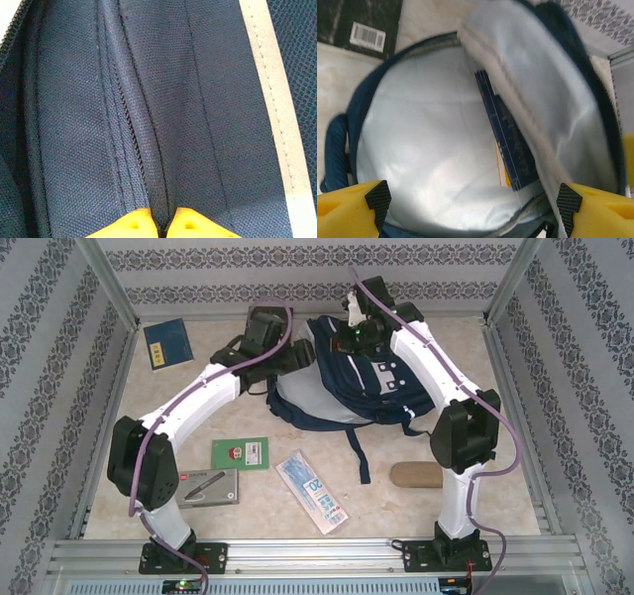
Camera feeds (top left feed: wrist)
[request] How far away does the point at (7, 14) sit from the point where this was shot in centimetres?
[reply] 44.3 centimetres
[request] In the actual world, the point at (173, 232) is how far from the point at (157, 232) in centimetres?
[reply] 0.4 centimetres
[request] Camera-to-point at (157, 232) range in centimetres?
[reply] 7.8 centimetres
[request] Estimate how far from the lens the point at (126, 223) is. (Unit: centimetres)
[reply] 8.1 centimetres
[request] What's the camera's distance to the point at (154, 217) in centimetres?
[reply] 8.4 centimetres
